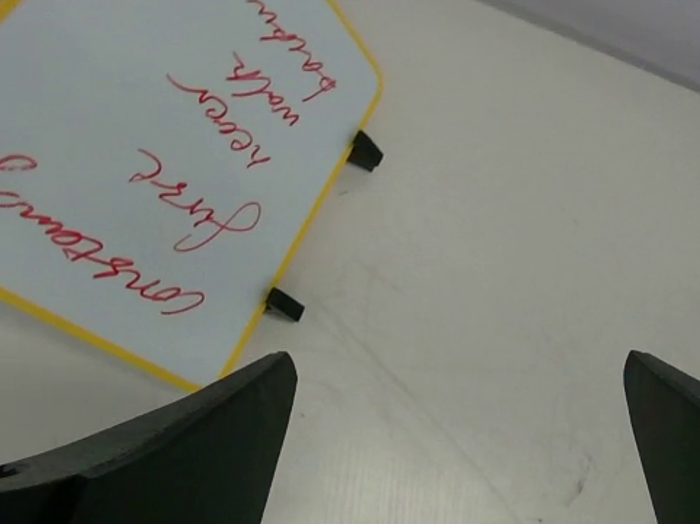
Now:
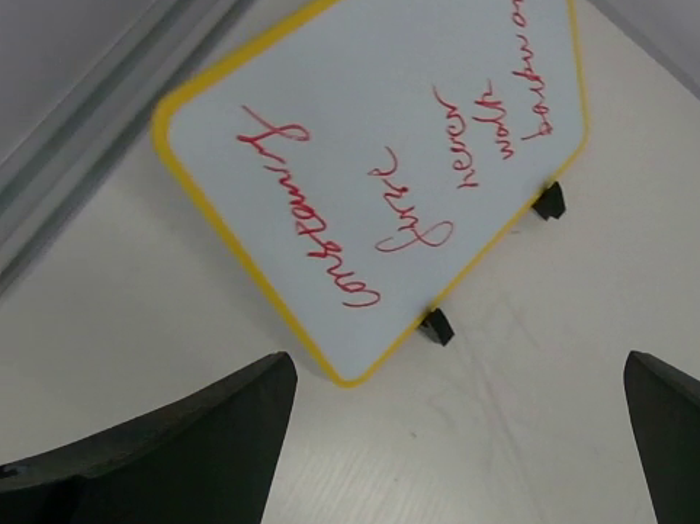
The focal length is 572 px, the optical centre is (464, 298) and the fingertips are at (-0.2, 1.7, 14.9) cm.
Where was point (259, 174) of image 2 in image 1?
out of view
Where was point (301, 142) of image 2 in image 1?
[28, 171]
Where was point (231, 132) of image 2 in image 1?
out of view
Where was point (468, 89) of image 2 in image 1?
[213, 69]
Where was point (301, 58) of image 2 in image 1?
out of view
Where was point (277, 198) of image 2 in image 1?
[27, 232]
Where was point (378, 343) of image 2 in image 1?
[222, 340]
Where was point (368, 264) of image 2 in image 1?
[173, 268]
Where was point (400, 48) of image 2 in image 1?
[109, 49]
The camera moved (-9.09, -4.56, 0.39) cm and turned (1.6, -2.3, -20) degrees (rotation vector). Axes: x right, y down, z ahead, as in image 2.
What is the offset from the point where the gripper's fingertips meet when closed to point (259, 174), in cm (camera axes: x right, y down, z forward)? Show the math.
In image 1: out of view, so can't triangulate
Depth ≈ 28.0 cm
Right of the camera = (x - centre x) × depth / focal length = (259 - 464) × 28.0 / 572 = -10.0 cm
Down from the camera = (y - centre y) × depth / focal length = (174 - 298) × 28.0 / 572 = -6.1 cm
From the fingertips = (right, down, depth) - fingertips = (-10.0, -6.1, 28.0) - (-0.2, 1.7, 14.9) = (-9.8, -7.8, 13.1) cm
Is that point where the fingertips would close? no
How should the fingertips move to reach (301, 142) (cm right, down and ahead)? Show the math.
In image 1: (28, 171)
Lens distortion: small
Without the rotation = (28, 171) rotated by (-1.6, 2.3, 20) degrees = (130, 58)
Shift in x = 130 - 301 = -171 px
Pixels from centre = 130 - 464 = -334 px
Depth = (focal length × move right - pixels from centre × move ahead) / shift = (572 × (-9.09) - (-334) × 0.39) / (-171) = (-5199.48 - (-130.26)) / (-171) = -5069.22 / (-171) = 29.6 cm
Right of the camera = (x - centre x) × depth / focal length = (301 - 464) × 29.6 / 572 = -8.4 cm
Down from the camera = (y - centre y) × depth / focal length = (142 - 298) × 29.6 / 572 = -8.1 cm
From the fingertips = (right, down, depth) - fingertips = (-8.4, -8.1, 29.6) - (-0.2, 1.7, 14.9) = (-8.2, -9.8, 14.7) cm
Is that point where the fingertips would close? no
